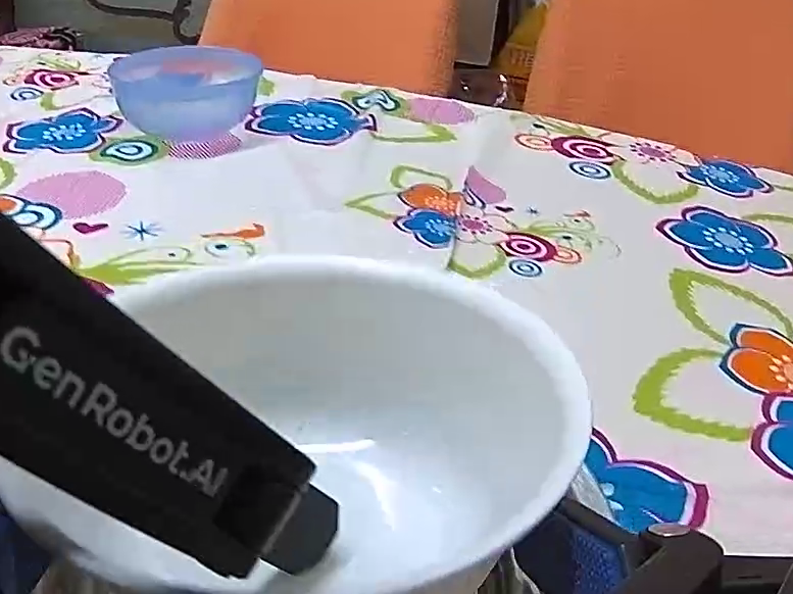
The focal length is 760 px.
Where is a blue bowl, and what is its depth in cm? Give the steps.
Position in the image: (183, 95)
Edges: (114, 93), (255, 93)
Size in the image = 255 - 114 = 141 px
Real size ~ 8.5 cm
Depth = focal length * real size / size in the image = 760 * 8.5 / 141 = 45.8 cm
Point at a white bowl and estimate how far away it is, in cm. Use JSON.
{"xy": [438, 372], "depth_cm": 15.3}
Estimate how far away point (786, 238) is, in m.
0.390
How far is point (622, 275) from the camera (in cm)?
34.5
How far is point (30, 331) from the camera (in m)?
0.063
